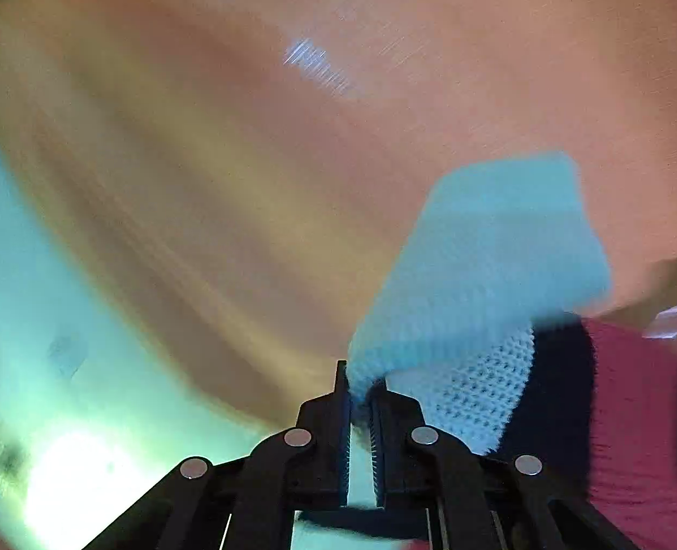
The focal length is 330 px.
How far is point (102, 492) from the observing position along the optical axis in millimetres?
497

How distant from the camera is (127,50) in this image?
24.5 cm

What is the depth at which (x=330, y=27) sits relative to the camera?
0.624 ft

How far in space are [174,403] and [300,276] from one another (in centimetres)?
51.5

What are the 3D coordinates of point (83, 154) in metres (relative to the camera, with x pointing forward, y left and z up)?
(0.354, 0.360, 0.171)

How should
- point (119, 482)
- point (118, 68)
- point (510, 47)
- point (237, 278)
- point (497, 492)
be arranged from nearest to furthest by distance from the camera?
1. point (497, 492)
2. point (510, 47)
3. point (118, 68)
4. point (237, 278)
5. point (119, 482)

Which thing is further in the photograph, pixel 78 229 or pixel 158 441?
pixel 158 441

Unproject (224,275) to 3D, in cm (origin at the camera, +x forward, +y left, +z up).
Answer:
(42.2, 14.7, 0.0)

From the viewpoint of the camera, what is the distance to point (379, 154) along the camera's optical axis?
0.264 m

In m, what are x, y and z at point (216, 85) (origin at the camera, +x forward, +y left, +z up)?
(0.264, 0.114, 0.175)

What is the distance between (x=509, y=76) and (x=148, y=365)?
0.779 m

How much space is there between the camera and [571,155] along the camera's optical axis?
6.80 inches

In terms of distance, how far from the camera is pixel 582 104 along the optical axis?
5.81 inches

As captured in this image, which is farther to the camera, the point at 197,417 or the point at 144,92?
the point at 197,417

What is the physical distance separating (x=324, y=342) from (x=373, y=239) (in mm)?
193

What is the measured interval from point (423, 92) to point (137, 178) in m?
0.347

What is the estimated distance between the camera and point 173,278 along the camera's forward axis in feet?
1.460

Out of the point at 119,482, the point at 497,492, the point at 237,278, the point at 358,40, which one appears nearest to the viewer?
the point at 497,492

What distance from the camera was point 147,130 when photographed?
31.4 centimetres

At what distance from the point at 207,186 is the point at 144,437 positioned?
597mm

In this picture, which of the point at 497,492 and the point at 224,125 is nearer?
the point at 497,492

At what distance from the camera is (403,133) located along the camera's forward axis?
239 mm

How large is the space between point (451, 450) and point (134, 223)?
1.544 feet
